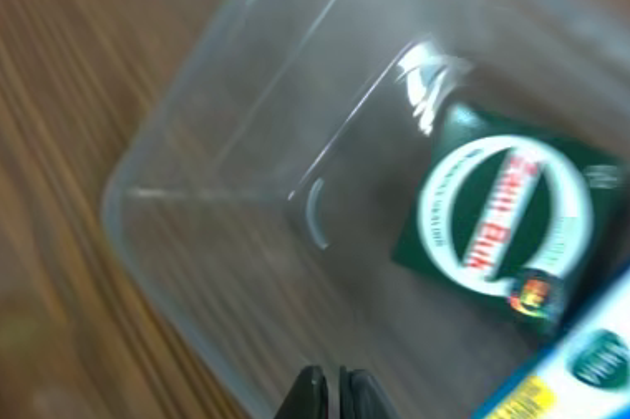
In reality, the dark green Zam-Buk box at x=523, y=187 is 2.4 in wide.
Seen from the camera, the dark green Zam-Buk box at x=523, y=187 lies at a depth of 7.3 in.
The dark green Zam-Buk box at x=523, y=187 lies at a distance from the container at x=387, y=22 of about 4.0 in.
As far as I can tell, the container at x=387, y=22 is 9.4 in from the camera.
